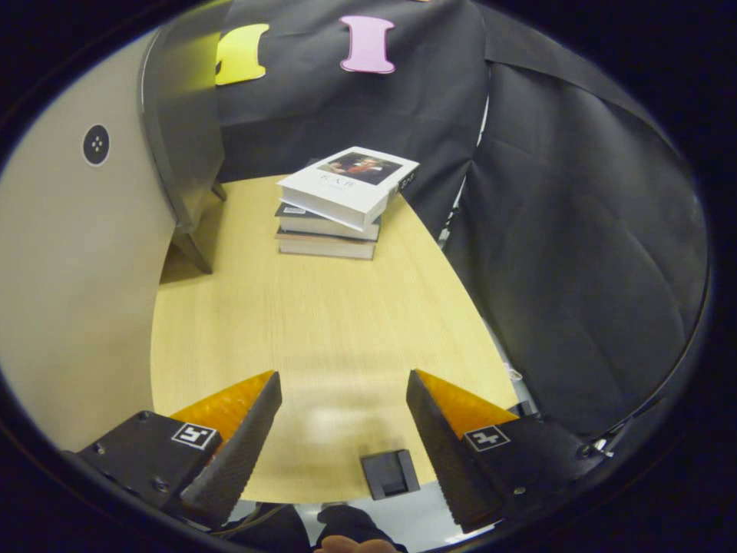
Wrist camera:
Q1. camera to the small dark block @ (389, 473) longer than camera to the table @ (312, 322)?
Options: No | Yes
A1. No

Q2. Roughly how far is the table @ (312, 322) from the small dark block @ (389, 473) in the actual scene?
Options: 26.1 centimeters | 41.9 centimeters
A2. 26.1 centimeters

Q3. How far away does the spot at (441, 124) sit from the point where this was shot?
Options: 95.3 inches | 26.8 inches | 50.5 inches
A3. 26.8 inches

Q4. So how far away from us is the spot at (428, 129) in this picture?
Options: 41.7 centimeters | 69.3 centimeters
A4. 69.3 centimeters

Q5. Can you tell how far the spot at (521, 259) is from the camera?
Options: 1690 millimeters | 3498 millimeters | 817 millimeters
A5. 817 millimeters

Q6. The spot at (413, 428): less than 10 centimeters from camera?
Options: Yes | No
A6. No

